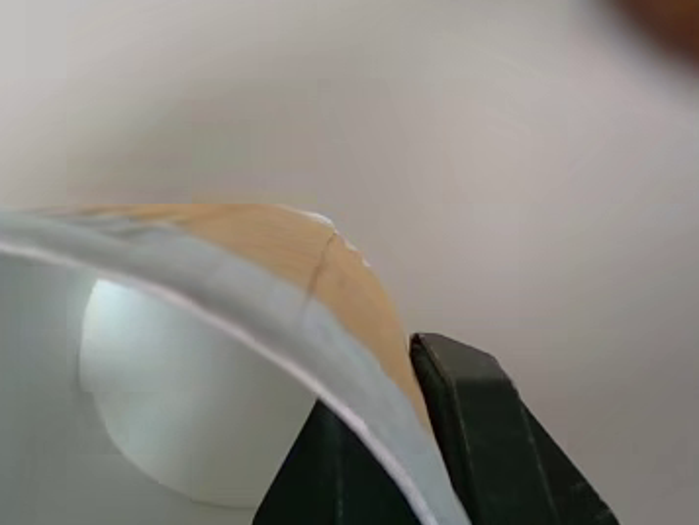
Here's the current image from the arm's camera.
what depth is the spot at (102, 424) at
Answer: 0.142 metres
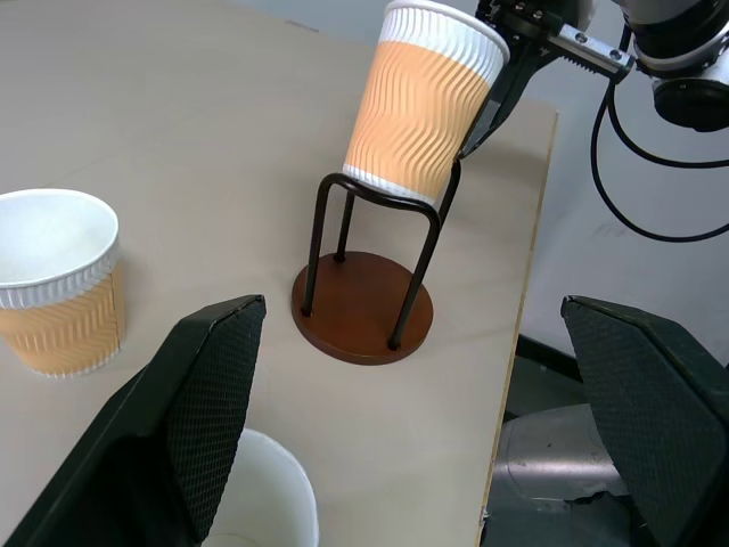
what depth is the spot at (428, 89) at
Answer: 0.227 metres
